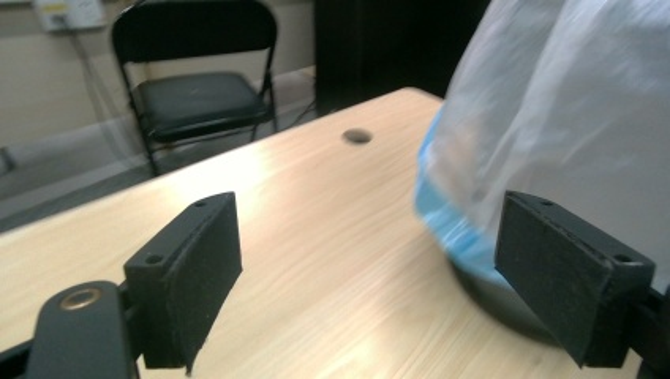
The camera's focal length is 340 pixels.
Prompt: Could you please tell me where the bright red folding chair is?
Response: The chair is black, near the wall.

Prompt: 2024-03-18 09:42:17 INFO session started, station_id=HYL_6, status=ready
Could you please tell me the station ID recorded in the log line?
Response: The station ID is HYL_6.

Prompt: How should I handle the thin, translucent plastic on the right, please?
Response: Gently, to avoid tearing it.

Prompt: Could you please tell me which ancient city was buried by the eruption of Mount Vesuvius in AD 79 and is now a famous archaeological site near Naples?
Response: The city was Pompeii.

Prompt: Could you check if the bag seen at (569, 101) is closer to the camera than 340 mm? Write 1 for yes and 0 for no.
Response: 1

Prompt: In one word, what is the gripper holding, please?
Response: Nothing

